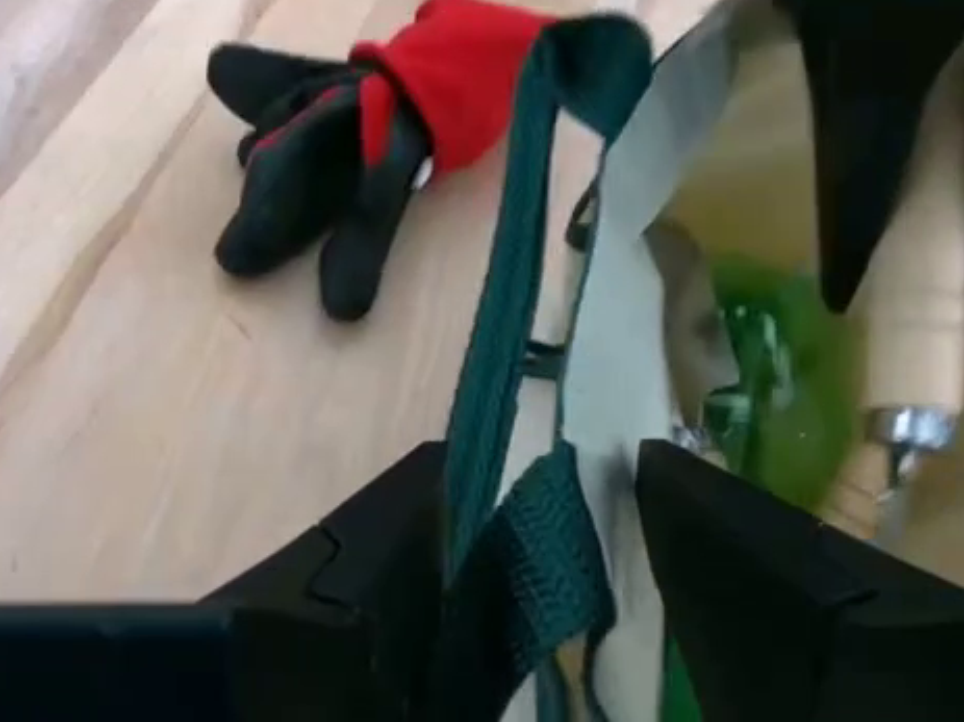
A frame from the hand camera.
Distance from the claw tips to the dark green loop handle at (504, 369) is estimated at 20 mm.
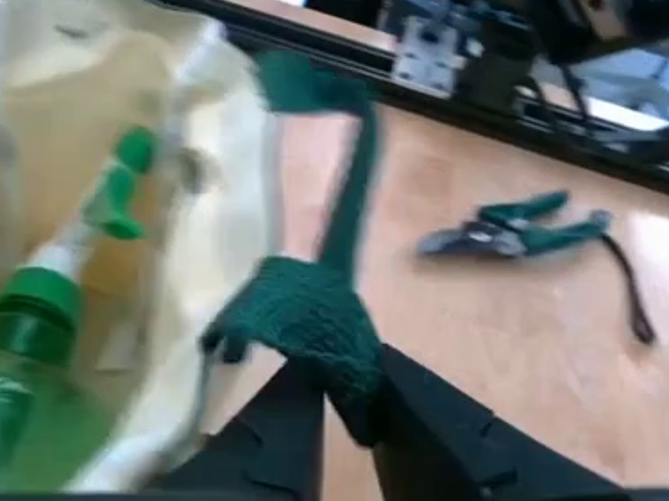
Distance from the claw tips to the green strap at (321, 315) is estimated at 20 mm.
